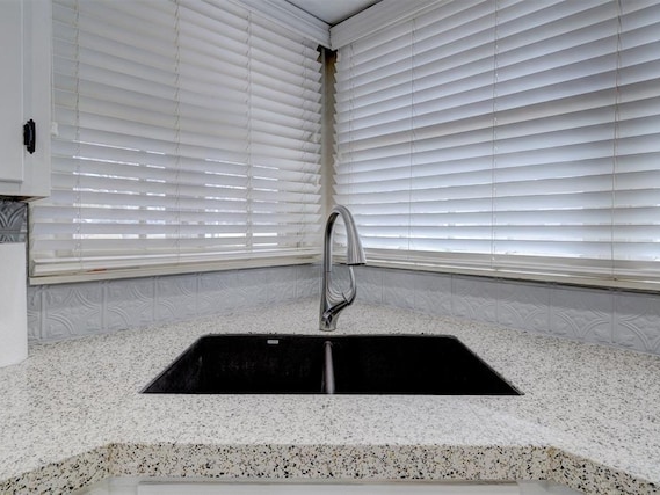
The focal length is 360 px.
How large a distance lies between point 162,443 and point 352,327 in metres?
0.76

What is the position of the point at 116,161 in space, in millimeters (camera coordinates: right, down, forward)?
(-665, -267, 1095)

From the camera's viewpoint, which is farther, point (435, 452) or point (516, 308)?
point (516, 308)

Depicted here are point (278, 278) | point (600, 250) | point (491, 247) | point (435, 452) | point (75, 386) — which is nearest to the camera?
point (435, 452)

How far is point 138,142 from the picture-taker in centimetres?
114

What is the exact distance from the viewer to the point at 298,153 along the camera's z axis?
5.48 feet

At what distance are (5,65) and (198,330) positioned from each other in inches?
32.1

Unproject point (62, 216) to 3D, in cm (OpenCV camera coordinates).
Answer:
(-76, -9, 99)

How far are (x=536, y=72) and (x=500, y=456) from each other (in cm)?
111

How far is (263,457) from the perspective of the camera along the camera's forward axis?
1.79ft

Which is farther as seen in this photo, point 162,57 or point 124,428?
point 162,57

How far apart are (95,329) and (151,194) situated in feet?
1.50

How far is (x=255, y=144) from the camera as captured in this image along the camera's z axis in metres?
1.49

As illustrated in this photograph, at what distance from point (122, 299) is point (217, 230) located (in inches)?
15.7

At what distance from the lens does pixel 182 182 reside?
125 cm

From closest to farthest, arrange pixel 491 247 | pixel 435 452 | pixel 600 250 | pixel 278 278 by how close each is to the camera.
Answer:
pixel 435 452, pixel 600 250, pixel 491 247, pixel 278 278

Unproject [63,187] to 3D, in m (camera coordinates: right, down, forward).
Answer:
(-0.75, -0.17, 0.99)

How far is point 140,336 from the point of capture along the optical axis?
3.52 feet

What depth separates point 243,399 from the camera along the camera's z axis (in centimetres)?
69

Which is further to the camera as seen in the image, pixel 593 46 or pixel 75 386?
pixel 593 46

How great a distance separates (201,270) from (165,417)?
73 cm

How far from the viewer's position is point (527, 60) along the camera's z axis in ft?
3.76

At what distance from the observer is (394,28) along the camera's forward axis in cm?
150
